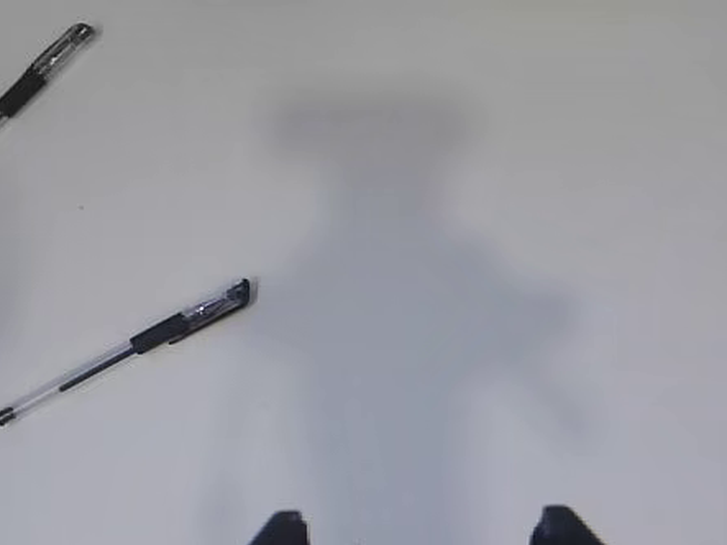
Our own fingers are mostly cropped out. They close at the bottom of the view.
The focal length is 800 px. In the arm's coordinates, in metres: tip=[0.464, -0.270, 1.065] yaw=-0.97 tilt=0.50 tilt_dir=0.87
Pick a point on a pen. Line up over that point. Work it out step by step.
Pen: pixel (194, 319)
Spot straight below the gripper: (482, 445)
Error right in the image ~ -0.150 m
Error up in the image ~ 0.065 m
Image right, in the arm's axes = (cos(yaw), sin(yaw)) = (cos(-0.97), sin(-0.97)) = (0.565, -0.825)
Image up, in the arm's axes = (-sin(yaw), cos(yaw)) = (0.825, 0.565)
Move = error right * image right + error up * image up = -0.150 * (0.565, -0.825) + 0.065 * (0.825, 0.565) = (-0.031, 0.160) m
Goal = tip + move = (0.464, -0.270) + (-0.031, 0.160) = (0.433, -0.110) m
Distance to move = sqrt((-0.031)**2 + 0.160**2) = 0.163 m
Lined up before moving (within 0.02 m)? 0.163 >= 0.02, so no
